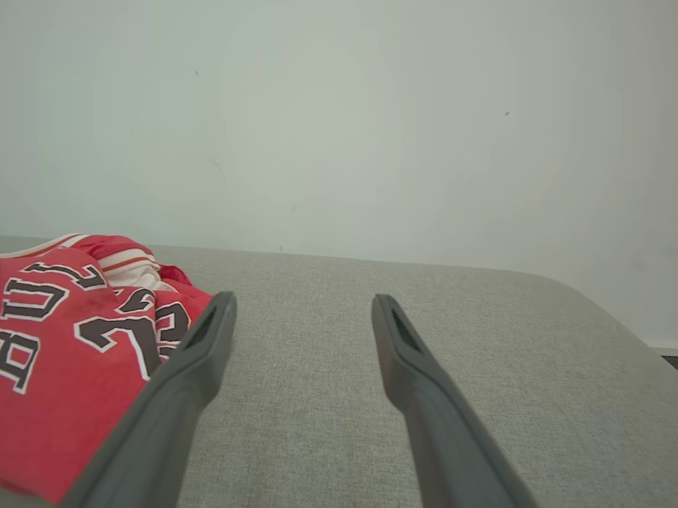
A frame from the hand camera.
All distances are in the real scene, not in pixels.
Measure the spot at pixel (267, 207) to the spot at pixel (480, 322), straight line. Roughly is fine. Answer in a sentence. Taking depth into account, the spot at pixel (267, 207) and the spot at pixel (480, 322) are 484 millimetres apart.
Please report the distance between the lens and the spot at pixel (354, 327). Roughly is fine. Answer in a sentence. The depth of the spot at pixel (354, 327) is 314 millimetres.
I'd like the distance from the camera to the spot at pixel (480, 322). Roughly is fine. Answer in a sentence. The spot at pixel (480, 322) sits 354 millimetres from the camera.
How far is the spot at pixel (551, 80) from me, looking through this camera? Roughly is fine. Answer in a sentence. The distance from the camera to the spot at pixel (551, 80) is 628 millimetres.
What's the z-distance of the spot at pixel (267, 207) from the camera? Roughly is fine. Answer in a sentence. From where the picture was taken, the spot at pixel (267, 207) is about 707 millimetres away.
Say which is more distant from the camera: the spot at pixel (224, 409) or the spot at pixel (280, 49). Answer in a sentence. Of the spot at pixel (224, 409) and the spot at pixel (280, 49), the one farther from the camera is the spot at pixel (280, 49).
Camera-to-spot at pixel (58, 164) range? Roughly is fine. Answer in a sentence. The range from the camera to the spot at pixel (58, 164) is 662 millimetres.
